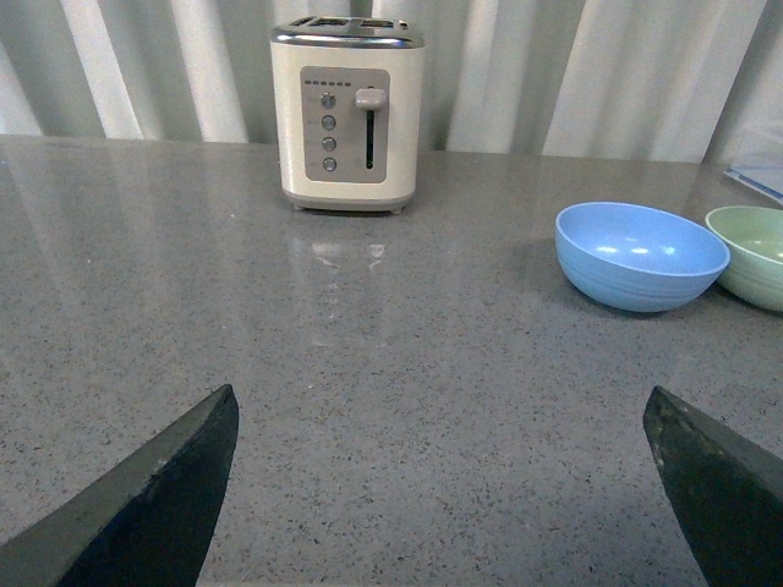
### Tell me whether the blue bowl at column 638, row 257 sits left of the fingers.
no

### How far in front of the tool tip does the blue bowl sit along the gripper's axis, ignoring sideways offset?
32.9cm

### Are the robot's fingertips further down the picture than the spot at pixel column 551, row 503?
no

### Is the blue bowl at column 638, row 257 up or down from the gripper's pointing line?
down

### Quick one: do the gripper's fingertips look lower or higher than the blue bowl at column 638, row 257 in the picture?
lower

